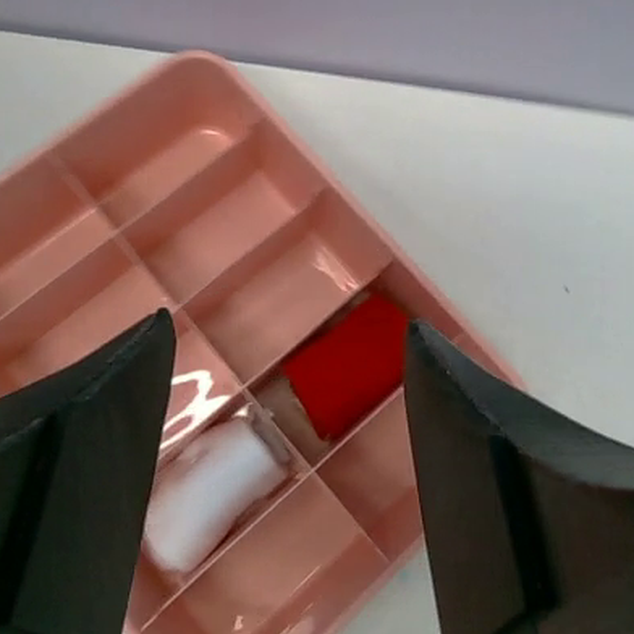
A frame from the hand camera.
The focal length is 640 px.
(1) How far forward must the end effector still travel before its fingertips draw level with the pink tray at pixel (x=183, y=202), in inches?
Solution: Approximately 8.3 in.
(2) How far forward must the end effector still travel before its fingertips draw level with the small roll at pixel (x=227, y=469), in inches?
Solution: Approximately 2.0 in.
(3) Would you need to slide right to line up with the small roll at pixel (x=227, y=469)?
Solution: No.
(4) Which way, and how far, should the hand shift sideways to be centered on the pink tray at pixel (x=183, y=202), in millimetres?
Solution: For the pink tray at pixel (x=183, y=202): 82 mm left.
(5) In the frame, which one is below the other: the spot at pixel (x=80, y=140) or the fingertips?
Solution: In the frame, the fingertips are below the spot at pixel (x=80, y=140).
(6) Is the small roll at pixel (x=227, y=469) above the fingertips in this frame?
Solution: No.
